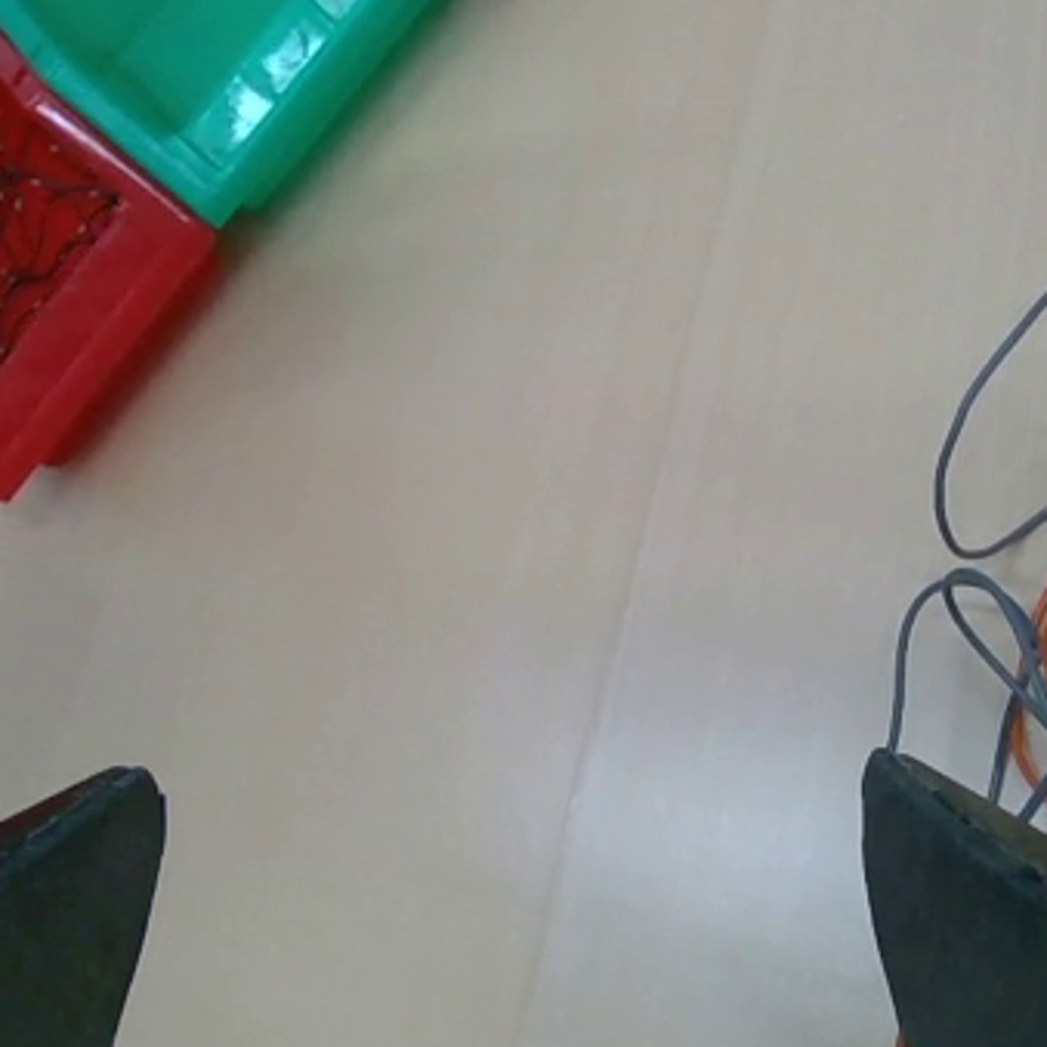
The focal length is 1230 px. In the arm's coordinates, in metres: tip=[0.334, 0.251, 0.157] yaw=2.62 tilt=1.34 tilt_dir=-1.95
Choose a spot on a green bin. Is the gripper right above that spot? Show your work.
Green bin: pixel (205, 7)
Going straight down, the gripper lands at: (857, 946)
Offset right in the image ~ -0.208 m
Offset up in the image ~ 0.382 m
Image right, in the arm's axes = (cos(yaw), sin(yaw)) = (cos(2.62), sin(2.62)) = (-0.867, 0.498)
Image up, in the arm's axes = (-sin(yaw), cos(yaw)) = (-0.498, -0.867)
Move = offset right * image right + offset up * image up = -0.208 * (-0.867, 0.498) + 0.382 * (-0.498, -0.867) = (-0.010, -0.435) m
New position = tip + move = (0.334, 0.251) + (-0.010, -0.435) = (0.324, -0.184) m
Distance to move = sqrt((-0.010)**2 + (-0.435)**2) = 0.435 m
Lined up (within 0.02 m)? 0.435 >= 0.02, so no
